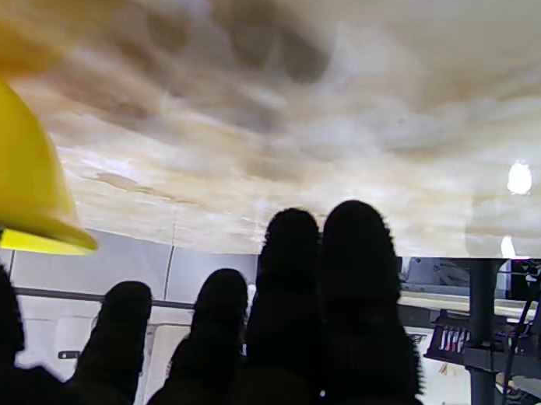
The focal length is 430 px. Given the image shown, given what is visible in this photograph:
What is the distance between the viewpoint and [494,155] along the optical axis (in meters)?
0.156

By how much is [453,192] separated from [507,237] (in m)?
0.105

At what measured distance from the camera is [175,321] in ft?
1.925

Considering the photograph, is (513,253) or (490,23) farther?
(513,253)

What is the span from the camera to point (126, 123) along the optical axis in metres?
0.145

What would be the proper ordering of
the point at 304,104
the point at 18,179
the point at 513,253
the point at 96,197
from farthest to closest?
1. the point at 513,253
2. the point at 96,197
3. the point at 304,104
4. the point at 18,179

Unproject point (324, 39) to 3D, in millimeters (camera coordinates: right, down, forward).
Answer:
(11, -35, 95)

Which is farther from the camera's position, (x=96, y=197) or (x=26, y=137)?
(x=96, y=197)

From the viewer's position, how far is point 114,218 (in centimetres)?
35.7

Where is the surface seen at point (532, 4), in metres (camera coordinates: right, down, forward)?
(0.044, -0.034, 0.084)

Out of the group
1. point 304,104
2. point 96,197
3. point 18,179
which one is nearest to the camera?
point 18,179

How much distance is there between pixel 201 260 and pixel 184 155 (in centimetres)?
45.9

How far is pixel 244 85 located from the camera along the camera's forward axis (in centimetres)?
11.6

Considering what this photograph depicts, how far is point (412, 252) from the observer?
0.377 meters

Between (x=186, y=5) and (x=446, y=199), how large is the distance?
163 millimetres

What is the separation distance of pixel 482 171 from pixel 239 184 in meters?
0.102

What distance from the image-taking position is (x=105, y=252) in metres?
0.516

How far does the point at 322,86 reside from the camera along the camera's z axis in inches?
4.53

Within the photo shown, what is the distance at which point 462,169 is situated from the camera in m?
0.171

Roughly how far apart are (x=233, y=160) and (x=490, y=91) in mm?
93

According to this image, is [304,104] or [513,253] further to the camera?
[513,253]

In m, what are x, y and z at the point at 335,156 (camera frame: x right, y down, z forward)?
(0.023, -0.017, 0.166)

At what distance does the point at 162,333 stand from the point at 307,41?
1.798 feet
